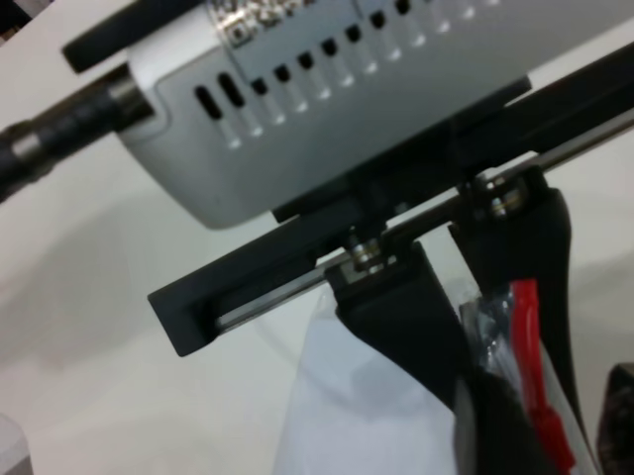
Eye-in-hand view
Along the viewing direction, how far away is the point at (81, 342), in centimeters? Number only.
39.1
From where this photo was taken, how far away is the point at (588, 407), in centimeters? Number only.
24.9
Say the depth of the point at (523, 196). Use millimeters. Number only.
126
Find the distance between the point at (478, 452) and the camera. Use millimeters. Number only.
92
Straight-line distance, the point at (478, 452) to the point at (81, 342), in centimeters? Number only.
34.7
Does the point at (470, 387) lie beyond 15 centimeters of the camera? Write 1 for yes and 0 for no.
0
